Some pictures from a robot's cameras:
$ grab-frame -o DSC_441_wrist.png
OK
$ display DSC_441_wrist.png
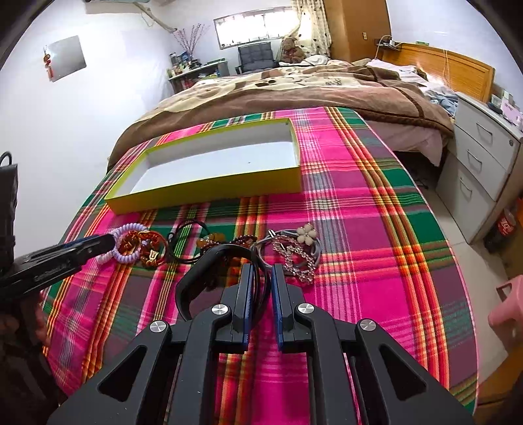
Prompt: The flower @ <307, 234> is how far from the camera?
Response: 156 mm

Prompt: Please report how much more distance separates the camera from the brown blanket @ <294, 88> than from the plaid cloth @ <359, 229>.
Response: 616 mm

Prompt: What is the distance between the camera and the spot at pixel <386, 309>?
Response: 113 mm

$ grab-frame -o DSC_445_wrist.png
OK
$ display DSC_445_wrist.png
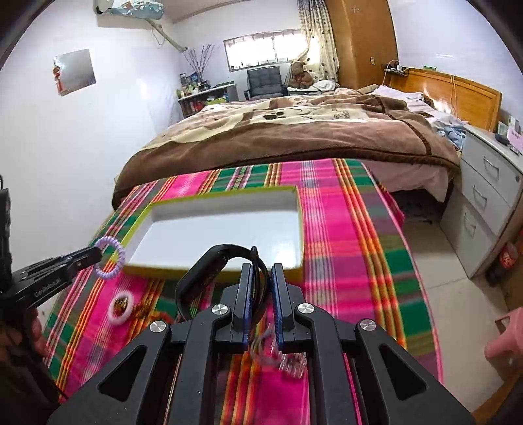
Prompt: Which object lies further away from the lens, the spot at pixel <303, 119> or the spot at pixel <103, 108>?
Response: The spot at pixel <103, 108>

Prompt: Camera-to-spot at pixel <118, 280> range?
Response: 254 mm

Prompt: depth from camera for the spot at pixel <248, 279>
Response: 104 mm

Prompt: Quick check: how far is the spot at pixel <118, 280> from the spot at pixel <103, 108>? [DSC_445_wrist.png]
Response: 1767 mm

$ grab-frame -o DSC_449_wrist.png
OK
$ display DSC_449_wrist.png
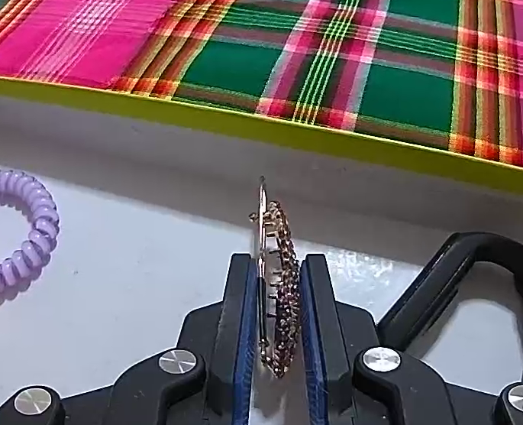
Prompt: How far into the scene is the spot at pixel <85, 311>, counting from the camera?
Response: 141 mm

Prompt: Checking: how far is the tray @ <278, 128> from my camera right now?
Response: 138 mm

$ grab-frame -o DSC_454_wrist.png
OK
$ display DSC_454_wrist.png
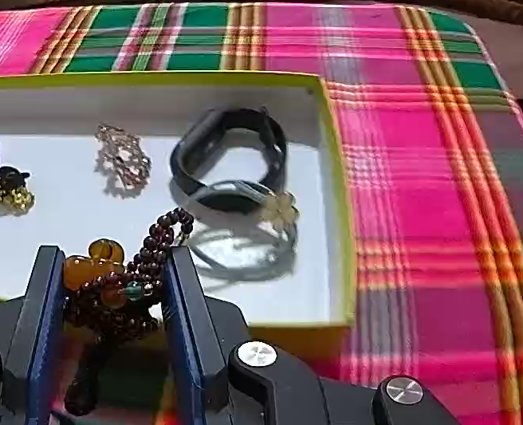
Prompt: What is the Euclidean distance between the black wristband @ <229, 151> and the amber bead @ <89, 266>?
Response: 166 mm

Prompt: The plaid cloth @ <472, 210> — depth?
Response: 248 mm

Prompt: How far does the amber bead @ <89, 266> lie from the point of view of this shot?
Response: 112 mm

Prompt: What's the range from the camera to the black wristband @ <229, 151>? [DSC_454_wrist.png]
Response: 270 mm

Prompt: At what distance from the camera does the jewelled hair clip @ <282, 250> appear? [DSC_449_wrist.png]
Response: 140 mm

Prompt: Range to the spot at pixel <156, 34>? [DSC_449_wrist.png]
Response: 214 mm

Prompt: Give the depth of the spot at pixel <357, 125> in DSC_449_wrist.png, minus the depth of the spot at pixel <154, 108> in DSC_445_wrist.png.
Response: -1641 mm

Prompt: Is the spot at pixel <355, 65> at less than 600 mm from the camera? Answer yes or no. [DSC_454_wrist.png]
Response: Yes

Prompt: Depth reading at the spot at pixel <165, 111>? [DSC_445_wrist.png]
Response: 2018 mm

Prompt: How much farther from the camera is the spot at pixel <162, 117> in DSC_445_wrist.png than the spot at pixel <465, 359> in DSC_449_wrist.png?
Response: 1865 mm

